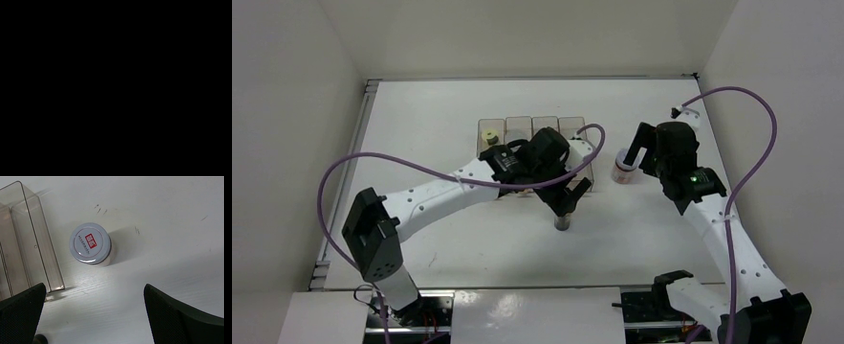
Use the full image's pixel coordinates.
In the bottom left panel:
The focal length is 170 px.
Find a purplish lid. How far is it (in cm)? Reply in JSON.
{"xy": [89, 243], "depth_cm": 24.8}
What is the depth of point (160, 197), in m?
0.322
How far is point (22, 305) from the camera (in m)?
0.105
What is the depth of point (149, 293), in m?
0.132
